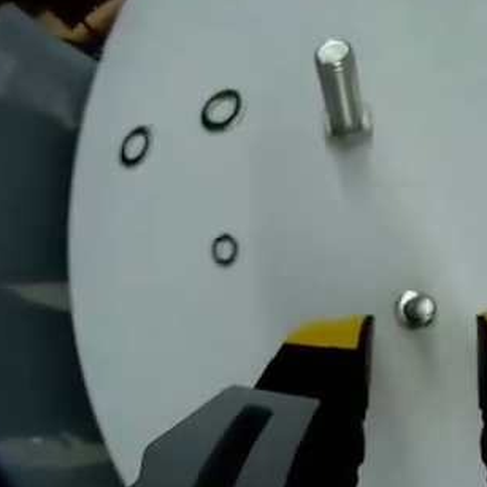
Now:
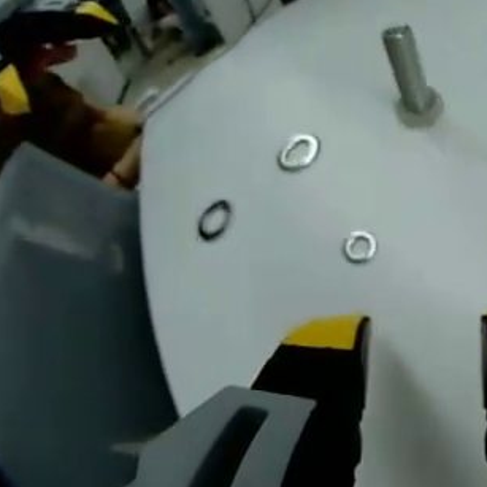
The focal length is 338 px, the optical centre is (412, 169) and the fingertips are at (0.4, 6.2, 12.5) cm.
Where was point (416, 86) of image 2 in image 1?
[346, 106]
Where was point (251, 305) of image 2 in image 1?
[137, 252]
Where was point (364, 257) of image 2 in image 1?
[228, 259]
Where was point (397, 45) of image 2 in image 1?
[331, 73]
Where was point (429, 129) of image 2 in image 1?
[346, 151]
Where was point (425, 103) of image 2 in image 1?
[352, 125]
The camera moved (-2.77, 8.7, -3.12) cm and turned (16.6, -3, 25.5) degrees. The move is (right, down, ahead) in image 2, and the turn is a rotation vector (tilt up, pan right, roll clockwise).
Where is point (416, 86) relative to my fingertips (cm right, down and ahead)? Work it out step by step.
Same point in image 1: (346, 106)
Lens distortion: small
With the camera's turn undone = (346, 106) rotated by (-16.6, 3, -25.5) degrees = (365, 232)
Shift in y = 232 - 86 = 146 px
Pixels from centre = 232 - 169 = 63 px
Depth = (focal length * move down - pixels from centre * move ahead) / shift = (338 * 8.7 - 63 * (-3.12)) / 146 = (2940.6 - (-196.56)) / 146 = 3137.16 / 146 = 21.5 cm
Right of the camera = (x - centre x) * depth / focal length = (416 - 412) * 21.5 / 338 = 0.3 cm
Down from the camera = (y - centre y) * depth / focal length = (86 - 169) * 21.5 / 338 = -5.3 cm
From the fingertips = (right, down, depth) - fingertips = (0.3, -5.3, 21.5) - (0.4, 6.2, 12.5) = (-0.1, -11.5, 9.0) cm
Would the fingertips close on that exact spot? no
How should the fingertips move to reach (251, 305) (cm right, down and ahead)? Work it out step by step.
Same point in image 1: (137, 252)
Lens distortion: too large to triangulate
Estimated depth ~ 16.4 cm
Right of the camera ~ -9.1 cm
Down from the camera ~ 7.7 cm
From the fingertips = (right, down, depth) - fingertips = (-9.1, 7.7, 16.4) - (0.4, 6.2, 12.5) = (-9.5, 1.5, 3.9) cm
Would the fingertips close on that exact spot? no
